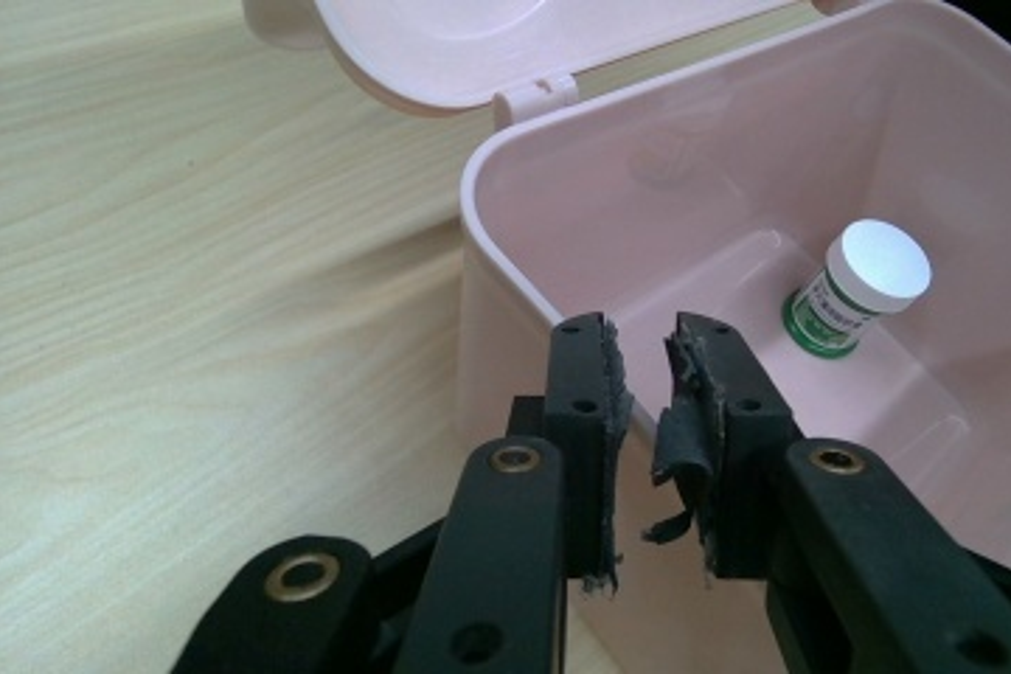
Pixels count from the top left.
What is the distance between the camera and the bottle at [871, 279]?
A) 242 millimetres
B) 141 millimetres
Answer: A
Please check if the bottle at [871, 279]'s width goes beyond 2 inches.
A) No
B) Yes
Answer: A
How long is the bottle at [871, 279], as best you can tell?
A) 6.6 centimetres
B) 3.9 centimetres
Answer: A
